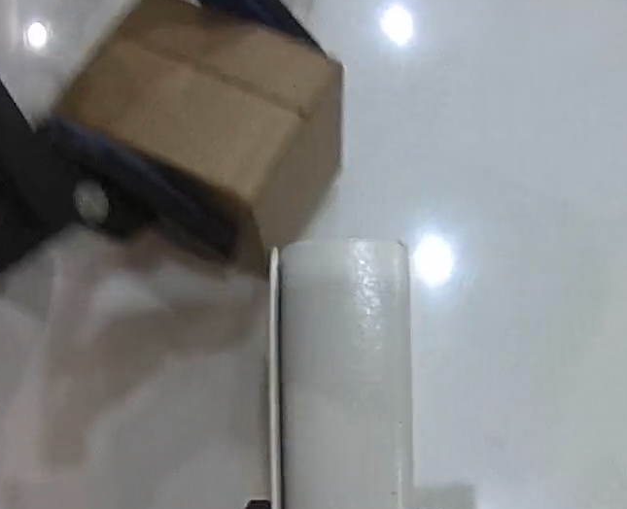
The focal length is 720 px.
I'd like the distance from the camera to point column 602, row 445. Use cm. around 20.5 centimeters
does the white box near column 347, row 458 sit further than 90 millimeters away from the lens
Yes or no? yes
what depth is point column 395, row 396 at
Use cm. around 12.4 centimeters
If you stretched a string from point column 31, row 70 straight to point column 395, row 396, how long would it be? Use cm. around 19.7 centimeters
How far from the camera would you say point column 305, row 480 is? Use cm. around 12.1 centimeters
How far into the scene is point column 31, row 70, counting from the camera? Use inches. around 9.9 inches
